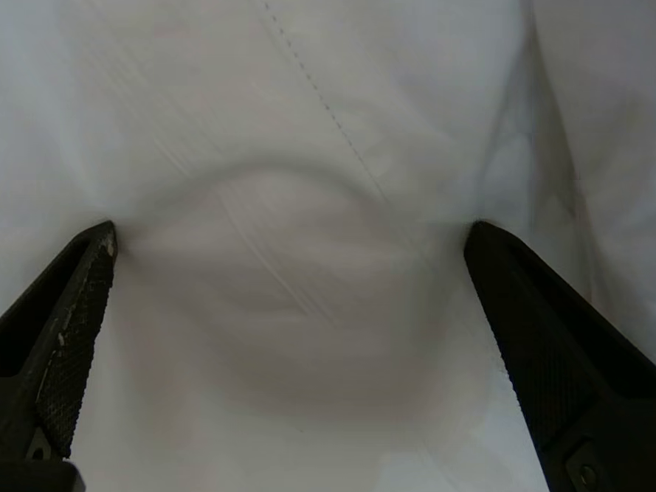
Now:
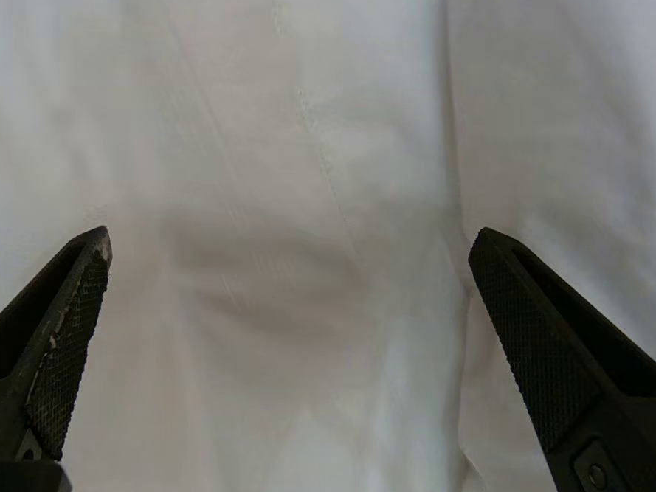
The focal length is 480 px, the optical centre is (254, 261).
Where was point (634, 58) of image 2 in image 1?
out of view
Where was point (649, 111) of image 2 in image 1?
out of view
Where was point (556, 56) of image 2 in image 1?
out of view
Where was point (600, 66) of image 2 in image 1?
out of view
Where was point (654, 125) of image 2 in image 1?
out of view
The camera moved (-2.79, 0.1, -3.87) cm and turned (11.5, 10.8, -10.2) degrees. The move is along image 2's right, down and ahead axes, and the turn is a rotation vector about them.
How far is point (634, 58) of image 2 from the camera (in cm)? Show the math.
Same point in image 1: out of view, so can't triangulate
Estimated depth ≈ 15.0 cm
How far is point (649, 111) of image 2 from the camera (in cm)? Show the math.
Same point in image 1: out of view, so can't triangulate
Estimated depth ≈ 15.0 cm
